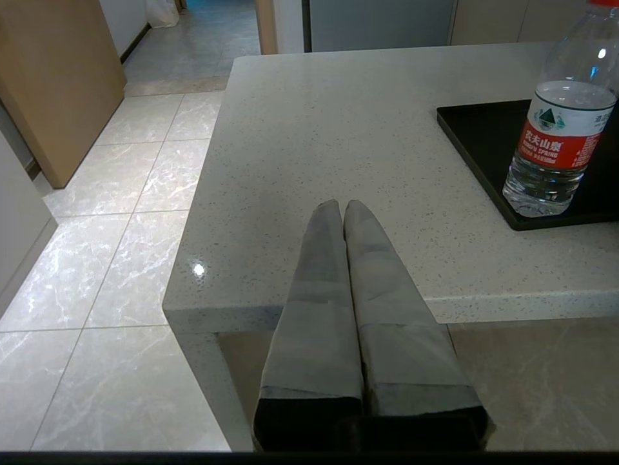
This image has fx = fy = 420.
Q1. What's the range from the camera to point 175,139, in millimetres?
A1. Around 2387 millimetres.

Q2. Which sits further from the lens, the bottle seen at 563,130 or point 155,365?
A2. Point 155,365.

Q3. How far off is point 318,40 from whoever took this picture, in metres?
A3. Around 1.958 metres.

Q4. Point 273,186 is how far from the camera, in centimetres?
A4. Around 52.5 centimetres.

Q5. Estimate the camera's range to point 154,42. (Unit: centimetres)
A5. Around 366.0 centimetres.

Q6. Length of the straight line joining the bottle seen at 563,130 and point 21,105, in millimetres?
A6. Around 2052 millimetres.

